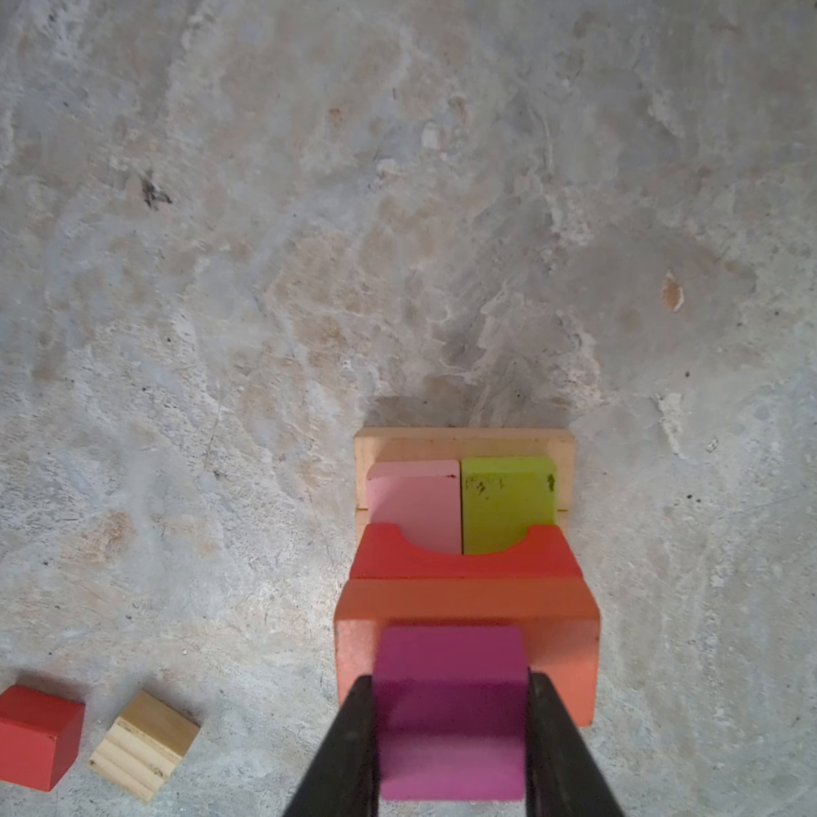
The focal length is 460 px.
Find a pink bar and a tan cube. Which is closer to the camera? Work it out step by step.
Pink bar: pixel (415, 495), depth ≈ 14.3 cm
Tan cube: pixel (147, 741), depth ≈ 18.4 cm
Comparison: 14.3 < 18.4
Answer: pink bar
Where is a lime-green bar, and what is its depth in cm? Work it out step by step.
Position in the image: (510, 498)
Opposite edges: (462, 506), (555, 504)
Apparent size = sqrt((555 - 462)^2 + (506 - 504)^2) = 93 px
Actual size ≈ 2.9 cm
Distance from the camera = focal length * actual size / apparent size = 460 * 2.9 / 93 = 14.3 cm
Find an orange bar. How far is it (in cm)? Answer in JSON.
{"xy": [551, 608], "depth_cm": 10.4}
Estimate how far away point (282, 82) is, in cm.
14.3
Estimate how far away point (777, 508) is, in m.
0.175
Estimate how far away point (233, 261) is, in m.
0.155
